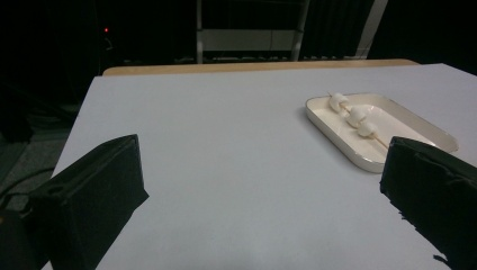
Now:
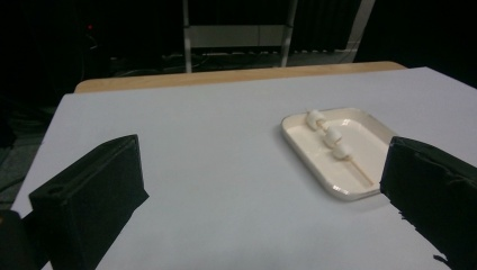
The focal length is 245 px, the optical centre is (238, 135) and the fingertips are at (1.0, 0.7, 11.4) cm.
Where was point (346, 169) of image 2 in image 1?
[371, 146]
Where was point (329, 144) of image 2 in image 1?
[352, 124]
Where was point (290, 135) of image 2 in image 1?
[316, 115]
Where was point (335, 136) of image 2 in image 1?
[360, 116]
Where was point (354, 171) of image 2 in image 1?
[380, 147]
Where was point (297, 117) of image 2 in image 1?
[320, 100]
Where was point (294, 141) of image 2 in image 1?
[319, 120]
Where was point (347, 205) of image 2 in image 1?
[375, 176]
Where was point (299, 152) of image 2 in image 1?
[326, 128]
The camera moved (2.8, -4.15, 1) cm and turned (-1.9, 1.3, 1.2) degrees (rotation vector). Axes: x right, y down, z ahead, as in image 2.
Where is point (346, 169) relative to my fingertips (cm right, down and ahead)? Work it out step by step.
In image 1: (371, 146)
Lens distortion: small
With the camera's turn undone = (371, 146) rotated by (1.9, -1.3, -1.2) degrees = (364, 135)
Parallax in y = 135 - 169 = -34 px
Pixels from centre = 135 - 135 = 0 px
Depth = (focal length × move down - pixels from centre × move ahead) / parallax = (245 × (-4.15) - 0 × 1) / (-34) = (-1016.75 - 0) / (-34) = -1016.75 / (-34) = 29.9 cm
Right of the camera = (x - centre x) × depth / focal length = (346 - 238) × 29.9 / 245 = 13.2 cm
Down from the camera = (y - centre y) × depth / focal length = (169 - 135) × 29.9 / 245 = 4.1 cm
From the fingertips = (right, down, depth) - fingertips = (13.2, 4.1, 29.9) - (1.0, 0.7, 11.4) = (12.2, 3.4, 18.5) cm
Would the fingertips close on that exact spot? no
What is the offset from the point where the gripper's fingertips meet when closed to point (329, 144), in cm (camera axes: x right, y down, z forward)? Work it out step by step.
In image 1: (352, 124)
Lens distortion: small
With the camera's turn undone = (352, 124) rotated by (1.9, -1.3, -1.2) degrees = (345, 114)
Parallax in y = 114 - 144 = -30 px
Pixels from centre = 114 - 135 = -21 px
Depth = (focal length × move down - pixels from centre × move ahead) / parallax = (245 × (-4.15) - (-21) × 1) / (-30) = (-1016.75 - (-21)) / (-30) = -995.75 / (-30) = 33.2 cm
Right of the camera = (x - centre x) × depth / focal length = (329 - 238) × 33.2 / 245 = 12.3 cm
Down from the camera = (y - centre y) × depth / focal length = (144 - 135) × 33.2 / 245 = 1.2 cm
From the fingertips = (right, down, depth) - fingertips = (12.3, 1.2, 33.2) - (1.0, 0.7, 11.4) = (11.3, 0.5, 21.8) cm
Would the fingertips close on that exact spot? no
